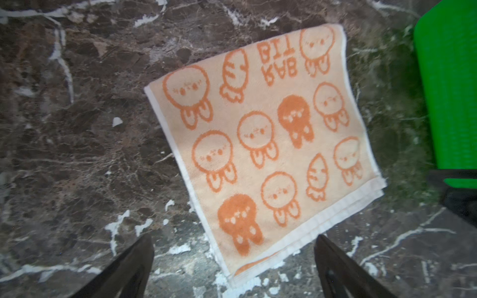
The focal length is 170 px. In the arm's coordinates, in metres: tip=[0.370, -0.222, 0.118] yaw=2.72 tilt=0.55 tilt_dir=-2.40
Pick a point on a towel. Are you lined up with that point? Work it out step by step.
Towel: pixel (257, 112)
Where the gripper would land: (209, 200)
Error right in the image ≈ 0.060 m
Error up in the image ≈ 0.098 m
Image right, in the arm's axes = (cos(yaw), sin(yaw)) = (cos(2.72), sin(2.72)) = (-0.912, 0.409)
Image up, in the arm's axes = (-sin(yaw), cos(yaw)) = (-0.409, -0.912)
Move = error right * image right + error up * image up = 0.060 * (-0.912, 0.409) + 0.098 * (-0.409, -0.912) = (-0.095, -0.065) m
Goal = tip + move = (0.370, -0.222) + (-0.095, -0.065) = (0.275, -0.287) m
Distance to move = sqrt((-0.095)^2 + (-0.065)^2) = 0.115 m
Lined up (within 0.02 m)? 0.115 >= 0.02, so no
